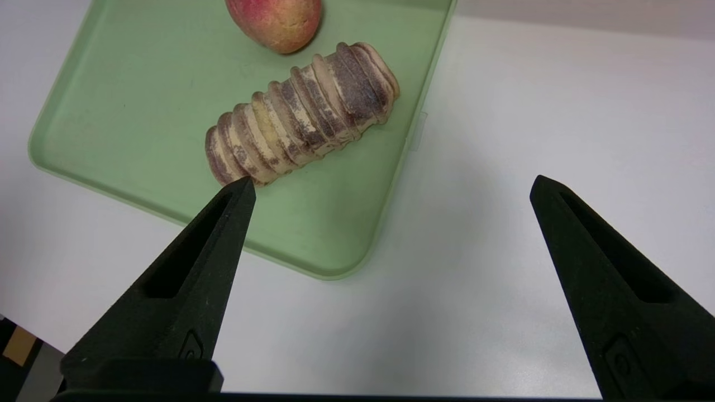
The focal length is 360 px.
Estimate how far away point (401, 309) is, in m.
0.246
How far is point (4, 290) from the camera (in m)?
0.348
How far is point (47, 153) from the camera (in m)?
0.371
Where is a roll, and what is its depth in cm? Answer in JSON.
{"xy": [301, 112], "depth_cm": 25.1}
